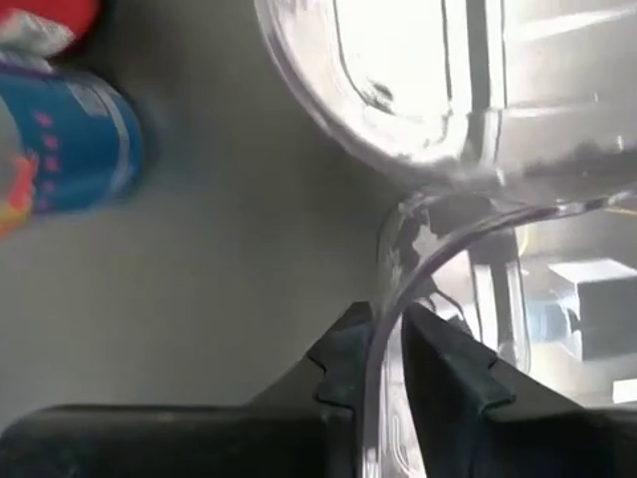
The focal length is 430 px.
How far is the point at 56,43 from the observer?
153 millimetres

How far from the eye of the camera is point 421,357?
84 mm

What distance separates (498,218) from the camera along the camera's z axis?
0.560 ft

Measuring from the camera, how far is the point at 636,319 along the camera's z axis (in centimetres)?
17.7

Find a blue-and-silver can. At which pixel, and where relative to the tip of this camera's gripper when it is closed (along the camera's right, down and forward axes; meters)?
[12,146], offset (-0.091, -0.041, 0.000)

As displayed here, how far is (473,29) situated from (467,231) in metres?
0.076

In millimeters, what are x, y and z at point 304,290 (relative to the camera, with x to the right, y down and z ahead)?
(-6, 21, 183)

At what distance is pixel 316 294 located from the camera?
0.600 feet

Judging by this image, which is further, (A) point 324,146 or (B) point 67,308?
(B) point 67,308

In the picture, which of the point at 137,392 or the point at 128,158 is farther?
the point at 137,392

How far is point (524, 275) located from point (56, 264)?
0.642 ft

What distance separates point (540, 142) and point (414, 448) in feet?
0.464

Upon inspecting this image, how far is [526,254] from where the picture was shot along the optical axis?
0.568ft

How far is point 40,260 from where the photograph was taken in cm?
18.7

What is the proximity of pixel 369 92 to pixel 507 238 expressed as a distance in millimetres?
81

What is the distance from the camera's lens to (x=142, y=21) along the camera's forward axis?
16.1 cm

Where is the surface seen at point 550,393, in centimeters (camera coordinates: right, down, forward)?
(3.4, 2.3, 6.1)
